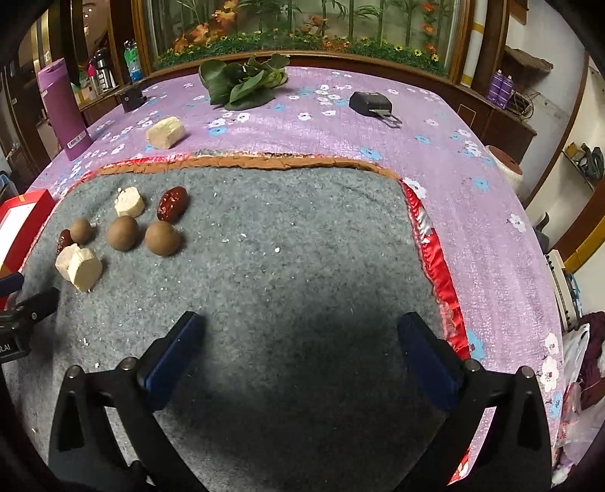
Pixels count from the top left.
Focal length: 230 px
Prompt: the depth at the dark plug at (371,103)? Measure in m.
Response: It's 0.261 m away.

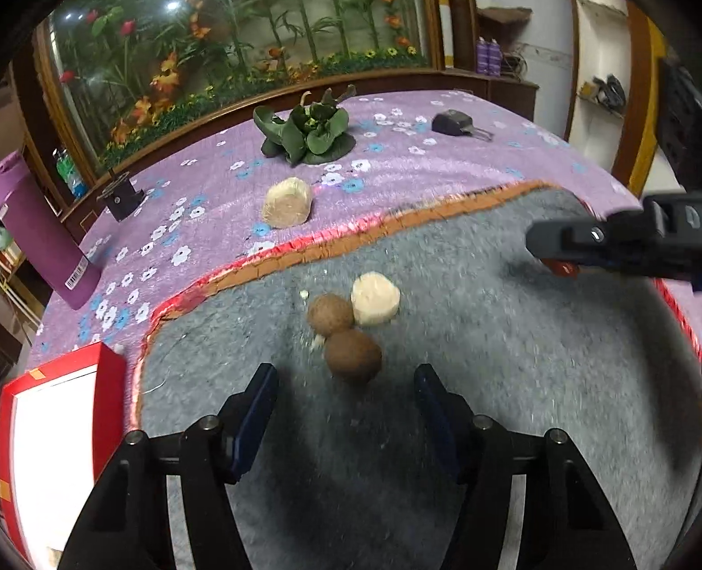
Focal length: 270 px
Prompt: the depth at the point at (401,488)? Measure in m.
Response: It's 0.089 m away.

